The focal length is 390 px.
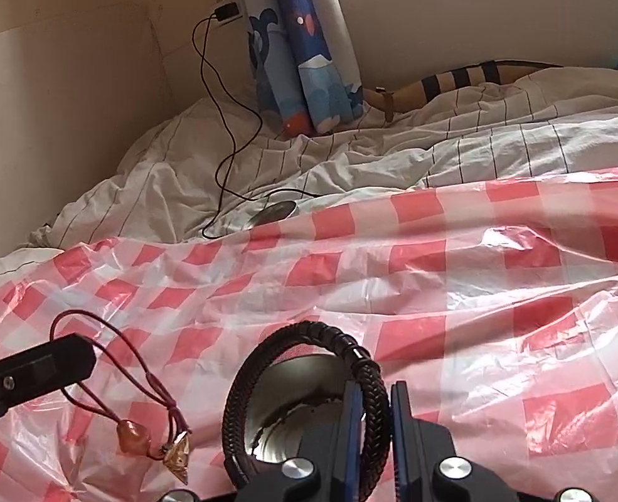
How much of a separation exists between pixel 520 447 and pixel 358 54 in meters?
0.944

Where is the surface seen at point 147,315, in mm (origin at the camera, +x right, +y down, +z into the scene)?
(-220, 79, 484)

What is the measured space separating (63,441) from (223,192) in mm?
581

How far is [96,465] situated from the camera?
0.282m

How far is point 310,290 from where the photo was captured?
15.69 inches

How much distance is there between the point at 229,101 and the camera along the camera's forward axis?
89.8cm

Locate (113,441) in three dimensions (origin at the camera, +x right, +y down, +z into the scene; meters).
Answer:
(-0.190, 0.165, 0.295)

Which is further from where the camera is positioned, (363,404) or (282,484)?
(363,404)

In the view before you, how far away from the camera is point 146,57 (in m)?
1.036

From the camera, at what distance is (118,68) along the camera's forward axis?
94.2cm

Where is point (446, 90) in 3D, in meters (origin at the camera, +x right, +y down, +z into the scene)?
(0.302, -0.386, 0.808)

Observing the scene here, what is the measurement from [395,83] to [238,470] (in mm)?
949

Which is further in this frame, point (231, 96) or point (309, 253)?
point (231, 96)

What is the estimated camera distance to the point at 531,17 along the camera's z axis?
711 mm

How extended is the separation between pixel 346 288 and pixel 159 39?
3.762 ft

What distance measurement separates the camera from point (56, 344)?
127 mm

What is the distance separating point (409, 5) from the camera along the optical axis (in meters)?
0.808

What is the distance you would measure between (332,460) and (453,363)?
0.715 ft

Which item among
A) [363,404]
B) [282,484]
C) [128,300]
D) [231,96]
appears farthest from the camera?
[231,96]

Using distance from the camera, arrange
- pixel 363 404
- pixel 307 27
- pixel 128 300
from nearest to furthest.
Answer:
1. pixel 363 404
2. pixel 128 300
3. pixel 307 27

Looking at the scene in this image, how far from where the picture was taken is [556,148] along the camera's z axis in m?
0.476

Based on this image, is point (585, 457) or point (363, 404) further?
point (585, 457)

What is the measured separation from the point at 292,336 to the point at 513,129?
59.1 centimetres
